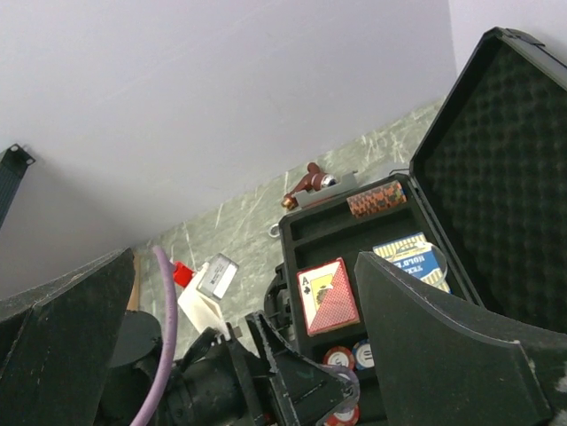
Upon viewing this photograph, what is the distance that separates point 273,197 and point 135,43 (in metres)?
0.351

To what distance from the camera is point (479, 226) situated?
0.459 meters

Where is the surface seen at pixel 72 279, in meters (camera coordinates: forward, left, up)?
(0.105, 0.060, -0.019)

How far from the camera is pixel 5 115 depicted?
583mm

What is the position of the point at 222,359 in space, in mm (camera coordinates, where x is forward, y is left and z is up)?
(312, 50, -120)

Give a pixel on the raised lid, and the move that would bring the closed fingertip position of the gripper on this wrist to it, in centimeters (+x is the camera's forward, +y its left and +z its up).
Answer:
(531,177), offset (25.1, -26.3, 5.3)

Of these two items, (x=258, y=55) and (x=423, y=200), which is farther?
(x=258, y=55)

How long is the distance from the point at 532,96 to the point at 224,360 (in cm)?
39.2

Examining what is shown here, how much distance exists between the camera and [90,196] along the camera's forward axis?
72.1cm

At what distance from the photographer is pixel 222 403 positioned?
29.6cm

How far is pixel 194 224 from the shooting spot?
2.586 feet

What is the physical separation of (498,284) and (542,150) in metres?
0.144

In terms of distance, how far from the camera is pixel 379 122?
74.2cm

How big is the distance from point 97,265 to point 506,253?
42.5 cm

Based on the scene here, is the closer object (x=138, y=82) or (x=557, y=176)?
(x=557, y=176)

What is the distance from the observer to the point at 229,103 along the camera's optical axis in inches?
25.64

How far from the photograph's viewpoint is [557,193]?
372 millimetres

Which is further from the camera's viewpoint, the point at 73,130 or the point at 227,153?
the point at 227,153
